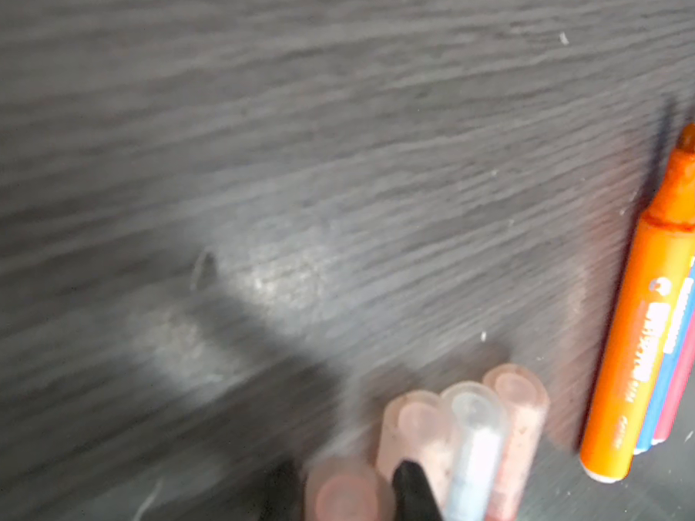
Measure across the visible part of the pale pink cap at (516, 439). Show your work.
Physical size ≈ 3.5 cm
Edge pixels: (515, 364), (517, 511)
Apparent size = √((517 - 515)² + (511 - 364)²) = 147 px
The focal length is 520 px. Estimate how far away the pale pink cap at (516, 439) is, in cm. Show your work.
Distance from the camera = focal length · physical size / apparent size = 520 · 3.5 / 147 = 12.4 cm
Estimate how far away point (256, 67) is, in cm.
6.4
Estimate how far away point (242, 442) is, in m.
0.086
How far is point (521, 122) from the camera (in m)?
0.100
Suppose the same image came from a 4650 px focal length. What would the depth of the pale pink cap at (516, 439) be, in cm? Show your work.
Distance from the camera = focal length · physical size / apparent size = 4650 · 3.5 / 147 = 110.7 cm
